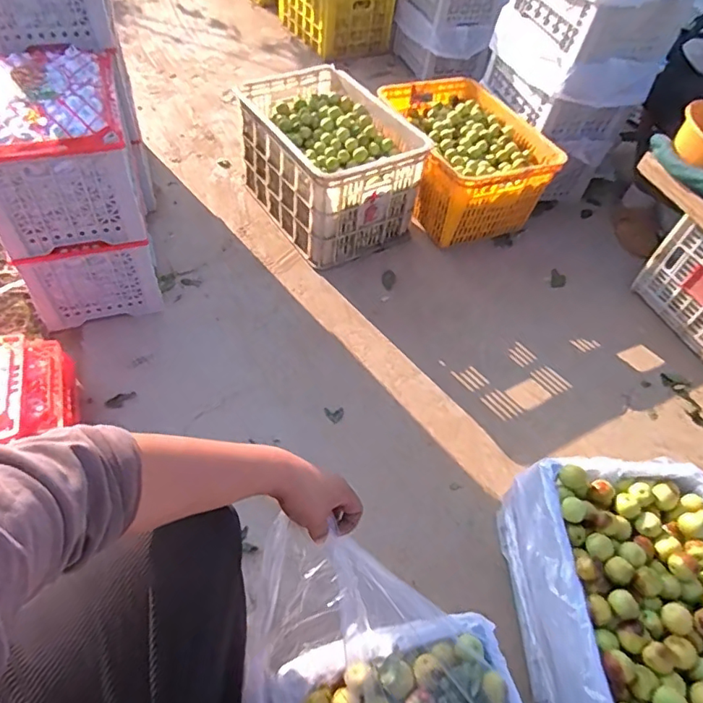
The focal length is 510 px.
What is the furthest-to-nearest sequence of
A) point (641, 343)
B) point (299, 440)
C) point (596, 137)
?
1. point (596, 137)
2. point (641, 343)
3. point (299, 440)

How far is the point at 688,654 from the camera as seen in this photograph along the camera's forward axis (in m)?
0.70

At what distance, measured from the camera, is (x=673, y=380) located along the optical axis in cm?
123.4

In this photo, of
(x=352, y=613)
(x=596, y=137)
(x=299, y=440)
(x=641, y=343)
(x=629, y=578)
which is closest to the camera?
(x=352, y=613)

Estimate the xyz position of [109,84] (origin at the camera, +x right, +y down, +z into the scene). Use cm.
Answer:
(-50.4, -55.4, 101.7)

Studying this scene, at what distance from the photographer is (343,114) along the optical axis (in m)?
1.37

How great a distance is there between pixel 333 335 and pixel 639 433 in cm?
70.7

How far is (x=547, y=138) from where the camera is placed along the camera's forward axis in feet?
4.67

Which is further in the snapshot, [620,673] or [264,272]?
[264,272]

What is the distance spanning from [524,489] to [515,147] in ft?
3.18

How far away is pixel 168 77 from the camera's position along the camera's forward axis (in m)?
1.83

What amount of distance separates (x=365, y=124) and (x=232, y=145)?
0.50 metres

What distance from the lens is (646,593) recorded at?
0.74 meters

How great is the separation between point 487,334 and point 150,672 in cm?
103.3

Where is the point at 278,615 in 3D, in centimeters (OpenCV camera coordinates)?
(-9.0, 31.7, 61.9)

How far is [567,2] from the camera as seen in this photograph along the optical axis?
1.25 metres

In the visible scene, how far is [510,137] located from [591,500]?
1.02 meters

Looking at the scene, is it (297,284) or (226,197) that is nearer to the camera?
(297,284)

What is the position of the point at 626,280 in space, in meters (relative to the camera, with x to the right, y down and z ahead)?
(0.743, -0.196, 1.428)

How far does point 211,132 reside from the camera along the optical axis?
5.417 feet

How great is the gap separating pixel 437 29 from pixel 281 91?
0.80 metres

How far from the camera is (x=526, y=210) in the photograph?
1.43 m

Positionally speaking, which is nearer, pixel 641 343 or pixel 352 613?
pixel 352 613
